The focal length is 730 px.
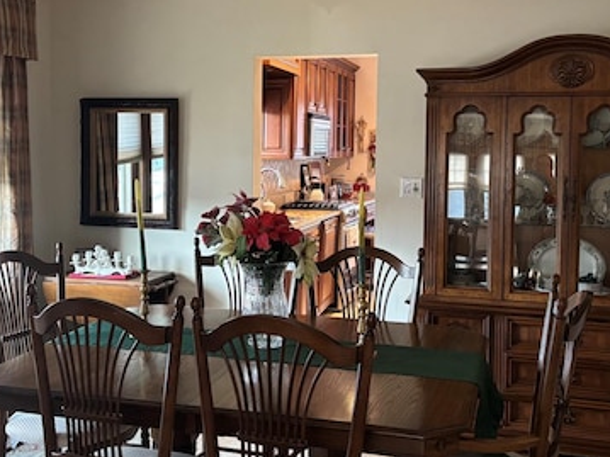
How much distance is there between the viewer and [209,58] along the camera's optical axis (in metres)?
4.57

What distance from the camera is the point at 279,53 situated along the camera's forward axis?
4.46 meters

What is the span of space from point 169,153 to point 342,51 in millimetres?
1284

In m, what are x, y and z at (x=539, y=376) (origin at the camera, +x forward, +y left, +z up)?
(2.38, -0.73, -0.46)

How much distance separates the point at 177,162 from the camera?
4676 mm

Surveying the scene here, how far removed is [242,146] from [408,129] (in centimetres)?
104

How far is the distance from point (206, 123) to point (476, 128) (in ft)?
5.58

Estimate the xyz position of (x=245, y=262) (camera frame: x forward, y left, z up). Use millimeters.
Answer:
(2568, 211, -117)

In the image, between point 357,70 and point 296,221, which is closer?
point 296,221

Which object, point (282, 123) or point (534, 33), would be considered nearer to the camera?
point (534, 33)

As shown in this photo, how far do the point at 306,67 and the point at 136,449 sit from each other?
473 centimetres

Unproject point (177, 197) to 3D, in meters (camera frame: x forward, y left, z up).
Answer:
(4.68, 0.83, 0.20)

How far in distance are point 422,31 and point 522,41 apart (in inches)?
22.1

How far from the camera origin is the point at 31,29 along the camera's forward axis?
436 cm

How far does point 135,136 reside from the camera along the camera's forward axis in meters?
4.73

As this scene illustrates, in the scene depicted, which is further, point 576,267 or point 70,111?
point 70,111

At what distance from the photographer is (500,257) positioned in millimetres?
3898

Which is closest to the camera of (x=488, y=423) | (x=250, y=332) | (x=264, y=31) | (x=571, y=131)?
(x=250, y=332)

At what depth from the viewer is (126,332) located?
2075mm

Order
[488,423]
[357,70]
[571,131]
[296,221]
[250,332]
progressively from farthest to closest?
[357,70]
[296,221]
[571,131]
[488,423]
[250,332]

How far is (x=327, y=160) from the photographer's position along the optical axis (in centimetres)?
835

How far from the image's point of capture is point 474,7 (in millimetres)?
4167

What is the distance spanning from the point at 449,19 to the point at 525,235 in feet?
4.29
